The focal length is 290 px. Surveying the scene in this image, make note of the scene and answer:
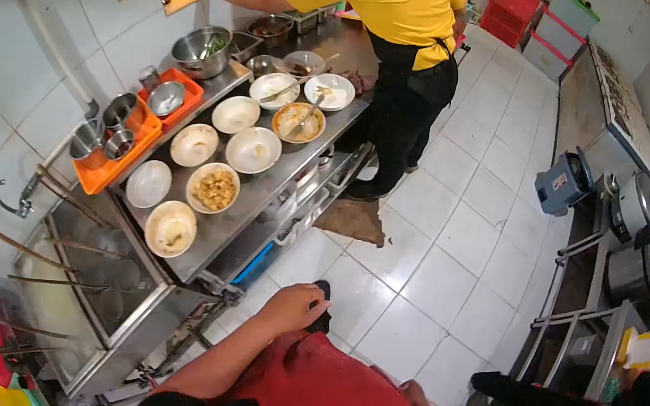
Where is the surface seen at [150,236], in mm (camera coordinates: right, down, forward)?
(-476, 96, 674)

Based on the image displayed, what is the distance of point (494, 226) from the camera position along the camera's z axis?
1781mm

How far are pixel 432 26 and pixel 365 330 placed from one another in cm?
145.9

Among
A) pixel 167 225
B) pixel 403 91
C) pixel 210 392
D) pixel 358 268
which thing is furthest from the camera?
pixel 358 268

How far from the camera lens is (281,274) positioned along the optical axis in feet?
4.97

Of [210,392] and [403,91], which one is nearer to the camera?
[210,392]

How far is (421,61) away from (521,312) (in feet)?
5.99

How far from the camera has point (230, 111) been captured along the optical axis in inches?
33.88

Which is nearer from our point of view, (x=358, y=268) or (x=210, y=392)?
(x=210, y=392)

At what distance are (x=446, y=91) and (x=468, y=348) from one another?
1470 mm

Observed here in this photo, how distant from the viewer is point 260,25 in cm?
106.1

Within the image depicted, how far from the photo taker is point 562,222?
1851 mm

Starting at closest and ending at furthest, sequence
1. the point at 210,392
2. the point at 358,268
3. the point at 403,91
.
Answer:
the point at 210,392
the point at 403,91
the point at 358,268

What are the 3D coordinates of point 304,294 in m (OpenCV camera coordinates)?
(-0.037, 0.169, 0.507)

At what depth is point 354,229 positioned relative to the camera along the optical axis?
1.68 metres

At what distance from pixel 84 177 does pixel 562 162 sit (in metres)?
2.84

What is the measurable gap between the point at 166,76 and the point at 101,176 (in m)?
0.43

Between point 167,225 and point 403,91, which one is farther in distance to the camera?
point 403,91

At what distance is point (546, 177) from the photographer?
5.863 feet

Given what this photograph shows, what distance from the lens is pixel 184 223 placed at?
0.74m

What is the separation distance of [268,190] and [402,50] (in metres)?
0.61

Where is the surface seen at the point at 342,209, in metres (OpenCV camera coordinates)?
(0.102, 0.036, 1.706)

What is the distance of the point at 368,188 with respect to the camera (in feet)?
5.43
